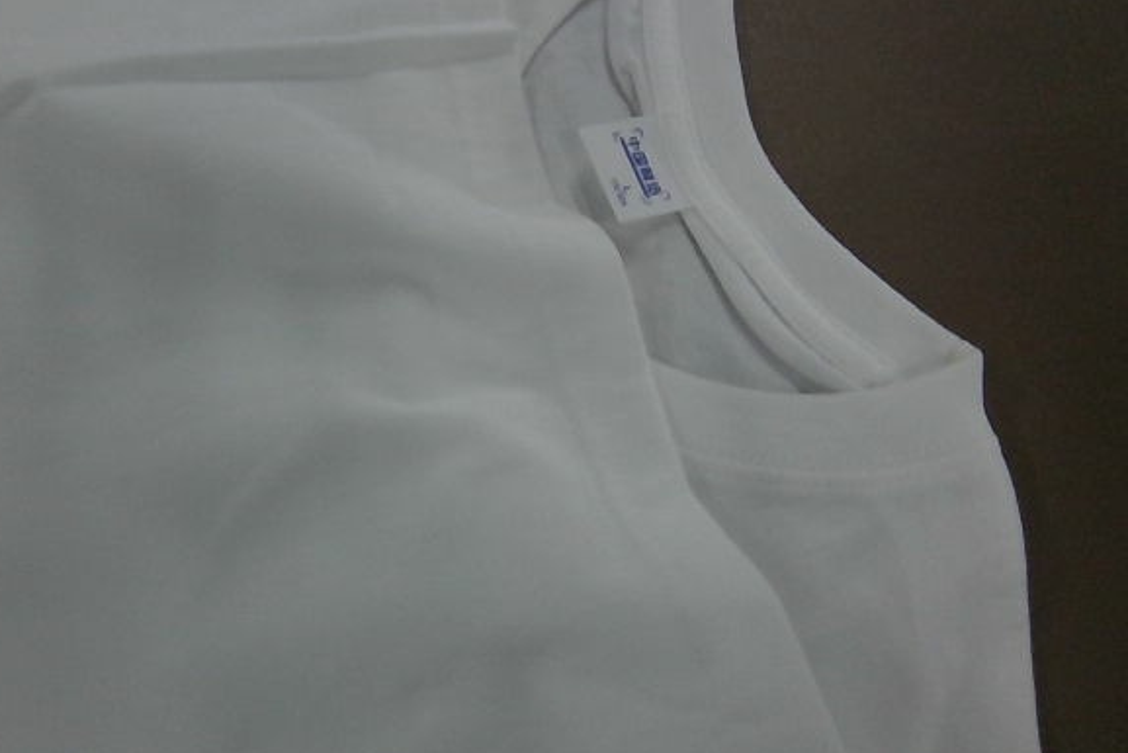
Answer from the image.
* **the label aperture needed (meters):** 0.018
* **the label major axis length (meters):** 0.031
